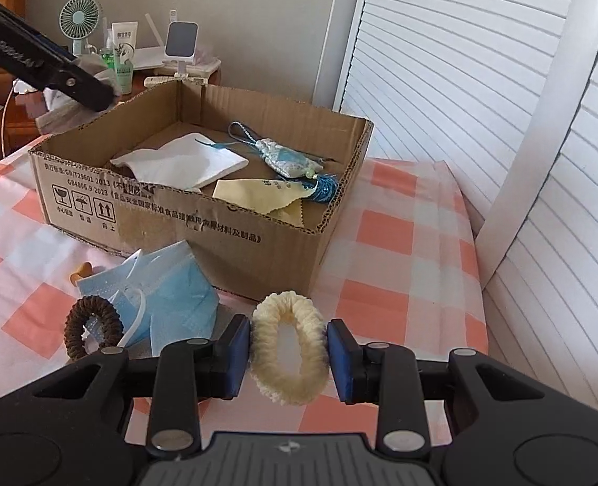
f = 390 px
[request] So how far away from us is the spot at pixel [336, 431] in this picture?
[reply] Around 22.2 cm
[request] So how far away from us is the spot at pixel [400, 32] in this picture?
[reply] Around 68.6 cm
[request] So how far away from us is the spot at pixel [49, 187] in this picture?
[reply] Around 27.9 cm
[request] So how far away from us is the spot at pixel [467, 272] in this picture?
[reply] Around 35.7 cm
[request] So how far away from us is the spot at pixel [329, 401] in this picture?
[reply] Around 23.3 cm
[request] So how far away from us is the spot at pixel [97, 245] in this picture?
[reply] Around 30.1 cm
